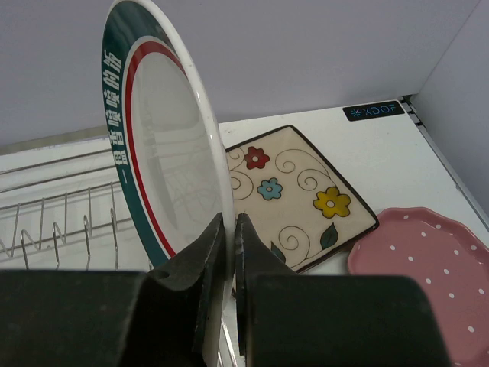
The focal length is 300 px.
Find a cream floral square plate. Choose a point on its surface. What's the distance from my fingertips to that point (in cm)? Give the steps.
Where the fingertips would meet: at (232, 221), depth ≈ 14.9 cm
Cream floral square plate: at (304, 210), depth ≈ 40.4 cm
Ahead = object depth − fingertip depth = 40.4 − 14.9 = 25.5 cm
Right of the fingertips ≈ 8.7 cm
Down from the fingertips ≈ 1.4 cm
Total distance = √(ahead² + right² + down²) = √(25.5² + 8.7² + 1.4²) = 27.0 cm
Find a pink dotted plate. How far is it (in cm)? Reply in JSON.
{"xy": [416, 244], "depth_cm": 39.3}
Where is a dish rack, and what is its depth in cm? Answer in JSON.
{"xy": [72, 193], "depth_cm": 42.6}
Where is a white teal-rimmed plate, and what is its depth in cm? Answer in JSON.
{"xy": [163, 131], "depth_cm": 21.7}
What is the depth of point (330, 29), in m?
0.407
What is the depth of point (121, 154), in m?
0.262
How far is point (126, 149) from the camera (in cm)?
25.7
